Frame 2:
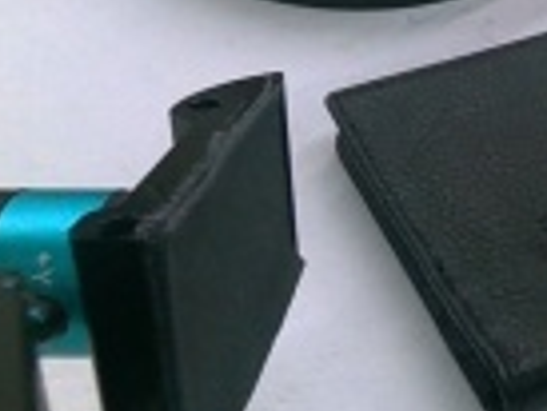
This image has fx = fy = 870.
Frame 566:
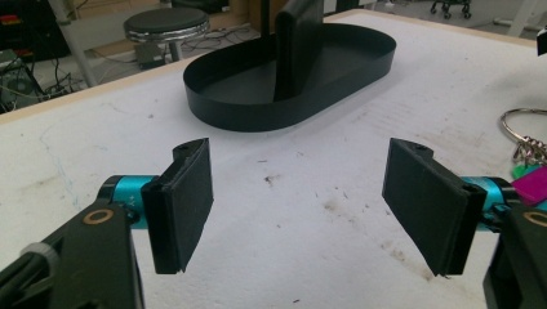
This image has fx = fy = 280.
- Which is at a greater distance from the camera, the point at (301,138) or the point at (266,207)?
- the point at (301,138)
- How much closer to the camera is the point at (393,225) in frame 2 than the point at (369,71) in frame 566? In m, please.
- 0.126m
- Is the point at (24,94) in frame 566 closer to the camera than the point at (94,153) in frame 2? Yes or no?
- no
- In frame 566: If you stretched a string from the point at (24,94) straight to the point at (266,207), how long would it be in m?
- roughly 1.543m
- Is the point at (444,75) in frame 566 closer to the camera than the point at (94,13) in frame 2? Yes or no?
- no
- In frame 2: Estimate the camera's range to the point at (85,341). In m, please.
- roughly 0.087m
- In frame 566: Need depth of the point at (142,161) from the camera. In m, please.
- roughly 0.237m
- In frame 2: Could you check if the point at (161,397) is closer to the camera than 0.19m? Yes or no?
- yes
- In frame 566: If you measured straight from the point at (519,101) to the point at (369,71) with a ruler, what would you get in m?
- roughly 0.163m
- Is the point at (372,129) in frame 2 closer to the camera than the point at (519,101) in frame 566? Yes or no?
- yes
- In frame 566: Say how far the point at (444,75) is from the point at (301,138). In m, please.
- roughly 0.233m
